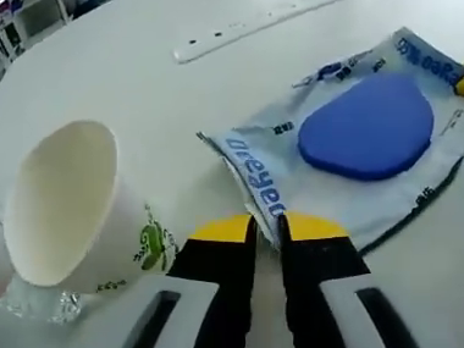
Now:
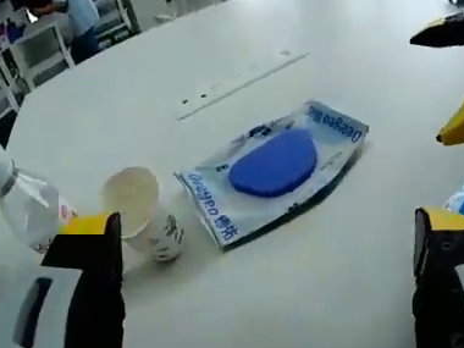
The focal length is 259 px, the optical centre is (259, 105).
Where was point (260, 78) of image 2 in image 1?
[295, 15]
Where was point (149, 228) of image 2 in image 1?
[98, 257]
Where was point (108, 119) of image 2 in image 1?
[92, 69]
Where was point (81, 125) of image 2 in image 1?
[60, 80]
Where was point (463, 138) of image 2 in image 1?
moved
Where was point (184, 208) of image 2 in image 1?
[186, 196]
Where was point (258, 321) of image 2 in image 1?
out of view
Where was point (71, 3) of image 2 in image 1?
out of view
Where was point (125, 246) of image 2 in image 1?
[89, 255]
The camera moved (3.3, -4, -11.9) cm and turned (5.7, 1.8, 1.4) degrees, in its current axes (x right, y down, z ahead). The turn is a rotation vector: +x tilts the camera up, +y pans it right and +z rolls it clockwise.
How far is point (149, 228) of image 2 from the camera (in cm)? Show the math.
In image 1: (98, 257)
Lens distortion: too large to triangulate
Depth ≈ 17.3 cm
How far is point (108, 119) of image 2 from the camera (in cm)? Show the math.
In image 1: (92, 69)
Lens distortion: too large to triangulate
Depth ≈ 43.3 cm
